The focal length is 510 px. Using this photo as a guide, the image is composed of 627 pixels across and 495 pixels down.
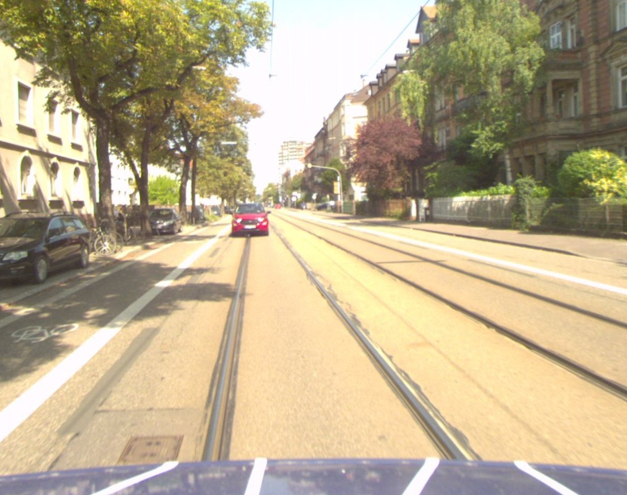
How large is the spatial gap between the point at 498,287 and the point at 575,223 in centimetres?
1049

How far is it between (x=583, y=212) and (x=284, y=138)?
133 feet

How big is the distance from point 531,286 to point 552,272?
6.64 ft

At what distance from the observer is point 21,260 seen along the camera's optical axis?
954 cm

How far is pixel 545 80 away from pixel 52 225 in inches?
899

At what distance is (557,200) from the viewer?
71.6ft

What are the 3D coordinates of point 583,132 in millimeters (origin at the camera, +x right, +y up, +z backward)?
(13193, 5813, -26380)

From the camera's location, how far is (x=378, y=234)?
23.1 metres

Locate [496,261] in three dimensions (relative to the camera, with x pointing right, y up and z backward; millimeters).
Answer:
(4462, -280, -13333)

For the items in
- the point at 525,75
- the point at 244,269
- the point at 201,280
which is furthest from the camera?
the point at 525,75

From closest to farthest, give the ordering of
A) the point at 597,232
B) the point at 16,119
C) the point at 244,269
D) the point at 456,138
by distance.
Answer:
the point at 244,269 < the point at 597,232 < the point at 16,119 < the point at 456,138

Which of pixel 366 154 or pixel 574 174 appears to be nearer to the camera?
pixel 574 174

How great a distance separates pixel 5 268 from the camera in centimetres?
925

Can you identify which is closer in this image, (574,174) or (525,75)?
(574,174)

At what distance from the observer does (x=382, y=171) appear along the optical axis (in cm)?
4284

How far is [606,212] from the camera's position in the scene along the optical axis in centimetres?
1708

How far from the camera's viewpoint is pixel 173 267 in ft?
44.0

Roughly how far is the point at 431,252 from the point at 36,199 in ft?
52.2

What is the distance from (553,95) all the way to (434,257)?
63.7 feet

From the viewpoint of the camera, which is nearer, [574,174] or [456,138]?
[574,174]

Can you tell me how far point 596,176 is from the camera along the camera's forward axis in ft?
57.2

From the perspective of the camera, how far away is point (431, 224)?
28737 mm

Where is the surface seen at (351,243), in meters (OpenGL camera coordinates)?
(1.24, 0.21, -19.11)
